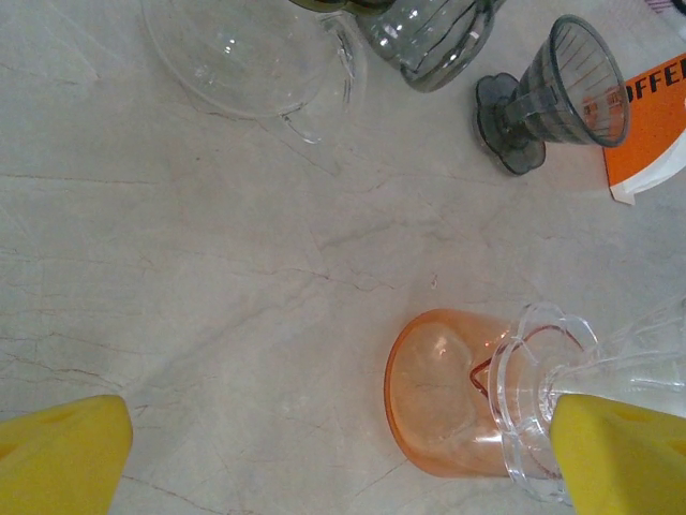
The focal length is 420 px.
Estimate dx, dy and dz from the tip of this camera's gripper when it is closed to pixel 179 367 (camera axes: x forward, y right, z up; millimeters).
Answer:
(109, -77, -17)

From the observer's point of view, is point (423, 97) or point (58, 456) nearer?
point (58, 456)

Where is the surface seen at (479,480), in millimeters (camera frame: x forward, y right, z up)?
(290, 99, -154)

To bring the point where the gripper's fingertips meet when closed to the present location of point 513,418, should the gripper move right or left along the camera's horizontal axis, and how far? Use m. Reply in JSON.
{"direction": "right", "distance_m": 0.078}

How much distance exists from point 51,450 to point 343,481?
0.198m

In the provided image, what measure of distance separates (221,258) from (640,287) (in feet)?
1.551

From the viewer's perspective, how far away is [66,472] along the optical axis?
0.240 feet

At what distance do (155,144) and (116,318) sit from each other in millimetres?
90

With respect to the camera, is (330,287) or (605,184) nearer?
(330,287)

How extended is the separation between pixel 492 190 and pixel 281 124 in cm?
19.5

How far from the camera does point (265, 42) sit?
26.2cm

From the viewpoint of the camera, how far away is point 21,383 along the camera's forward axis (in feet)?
0.556

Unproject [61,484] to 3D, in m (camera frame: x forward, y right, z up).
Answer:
(0.072, -0.047, -0.039)

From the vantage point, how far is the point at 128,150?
20.8 centimetres

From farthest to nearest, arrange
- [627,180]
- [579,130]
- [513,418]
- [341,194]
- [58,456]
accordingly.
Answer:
[627,180]
[579,130]
[341,194]
[513,418]
[58,456]

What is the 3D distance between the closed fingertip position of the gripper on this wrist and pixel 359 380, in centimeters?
16.6

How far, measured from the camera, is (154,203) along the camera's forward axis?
0.210m

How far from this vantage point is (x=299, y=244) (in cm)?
25.0

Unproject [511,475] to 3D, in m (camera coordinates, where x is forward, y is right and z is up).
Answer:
(0.186, 0.078, -0.097)

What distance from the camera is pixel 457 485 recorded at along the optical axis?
27.9 cm

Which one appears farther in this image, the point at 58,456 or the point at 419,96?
the point at 419,96

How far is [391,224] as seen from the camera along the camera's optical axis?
291 millimetres

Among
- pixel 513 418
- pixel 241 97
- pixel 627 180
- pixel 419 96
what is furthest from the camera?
pixel 627 180

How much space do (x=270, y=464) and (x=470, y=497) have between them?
0.151 m

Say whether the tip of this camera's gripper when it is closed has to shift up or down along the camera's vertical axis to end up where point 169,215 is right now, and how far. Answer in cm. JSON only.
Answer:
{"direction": "up", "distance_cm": 5.7}

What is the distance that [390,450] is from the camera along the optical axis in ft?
0.840

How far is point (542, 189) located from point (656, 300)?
0.740ft
